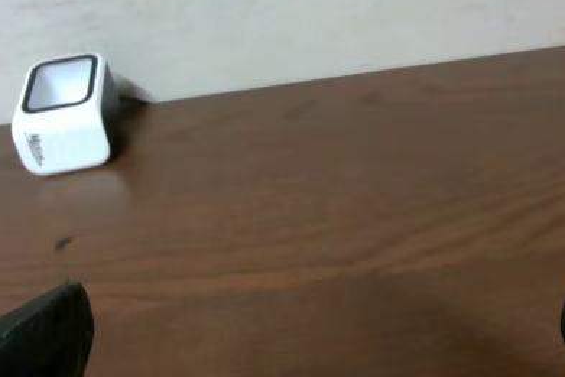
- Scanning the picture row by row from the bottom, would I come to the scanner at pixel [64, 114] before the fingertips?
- No
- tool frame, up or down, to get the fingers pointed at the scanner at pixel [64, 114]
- Down
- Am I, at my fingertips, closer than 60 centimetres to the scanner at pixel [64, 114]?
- Yes
